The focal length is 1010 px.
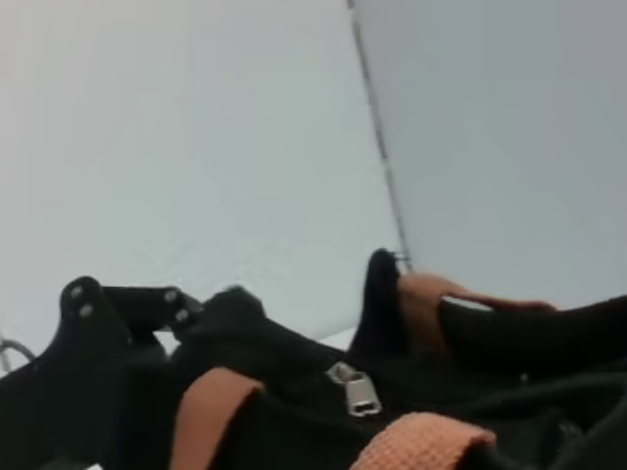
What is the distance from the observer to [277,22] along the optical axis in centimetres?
96.5

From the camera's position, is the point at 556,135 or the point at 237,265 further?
the point at 237,265

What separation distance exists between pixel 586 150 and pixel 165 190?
0.379m

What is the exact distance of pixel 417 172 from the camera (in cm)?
98.3

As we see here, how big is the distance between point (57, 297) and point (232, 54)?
0.899 feet

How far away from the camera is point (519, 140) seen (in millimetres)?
840

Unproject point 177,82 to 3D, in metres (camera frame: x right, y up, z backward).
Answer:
(-0.123, 0.139, -0.930)

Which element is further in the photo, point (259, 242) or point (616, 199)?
point (259, 242)

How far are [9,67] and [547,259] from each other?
481 millimetres

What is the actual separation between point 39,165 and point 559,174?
1.441 ft

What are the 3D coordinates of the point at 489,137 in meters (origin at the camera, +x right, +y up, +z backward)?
(0.153, 0.085, -0.874)

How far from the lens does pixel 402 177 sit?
1.009 meters

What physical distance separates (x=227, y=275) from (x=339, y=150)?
16.8 centimetres

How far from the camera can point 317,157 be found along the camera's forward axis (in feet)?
3.260

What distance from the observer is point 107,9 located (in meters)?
0.898

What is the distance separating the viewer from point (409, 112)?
0.965 meters

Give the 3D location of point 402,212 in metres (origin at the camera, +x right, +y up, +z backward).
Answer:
(0.091, 0.023, -1.030)

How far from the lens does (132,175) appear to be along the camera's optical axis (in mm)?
918

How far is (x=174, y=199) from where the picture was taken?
936mm

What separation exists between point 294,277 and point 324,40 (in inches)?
9.14
